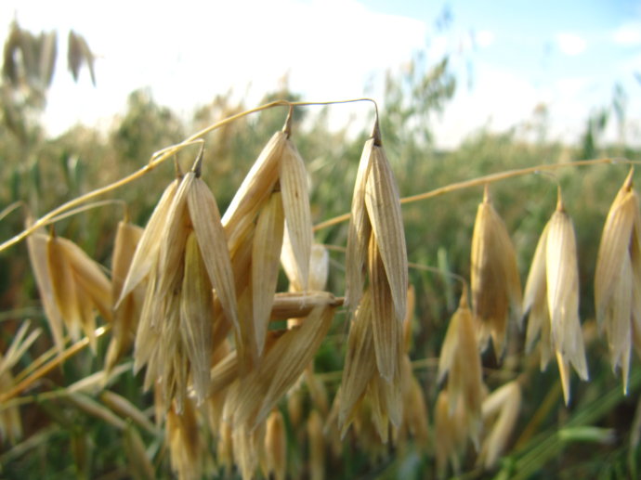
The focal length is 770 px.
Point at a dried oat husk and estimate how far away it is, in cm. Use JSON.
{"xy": [621, 277], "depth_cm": 9.8}
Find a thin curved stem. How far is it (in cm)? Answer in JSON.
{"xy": [484, 180], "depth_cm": 9.7}
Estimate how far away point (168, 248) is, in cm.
8.6
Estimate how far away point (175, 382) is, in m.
0.090
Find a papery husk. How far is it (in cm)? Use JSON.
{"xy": [358, 233], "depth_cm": 8.5}
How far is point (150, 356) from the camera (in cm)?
9.5
